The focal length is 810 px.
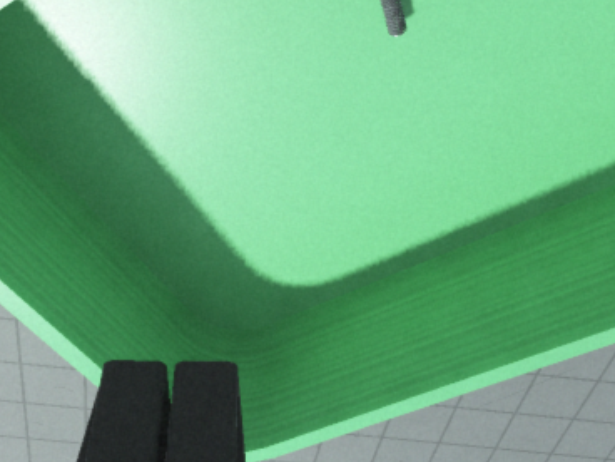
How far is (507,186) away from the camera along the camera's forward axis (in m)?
0.195

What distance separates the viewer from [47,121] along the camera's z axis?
18.0cm

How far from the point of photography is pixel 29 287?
6.45 inches

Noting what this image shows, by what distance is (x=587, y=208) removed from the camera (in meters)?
0.195

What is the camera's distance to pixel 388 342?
0.198 m

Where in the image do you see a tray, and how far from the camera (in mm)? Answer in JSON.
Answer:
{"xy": [345, 151], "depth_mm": 188}

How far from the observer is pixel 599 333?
0.170 metres

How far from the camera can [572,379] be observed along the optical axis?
0.247 metres

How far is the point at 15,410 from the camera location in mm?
253
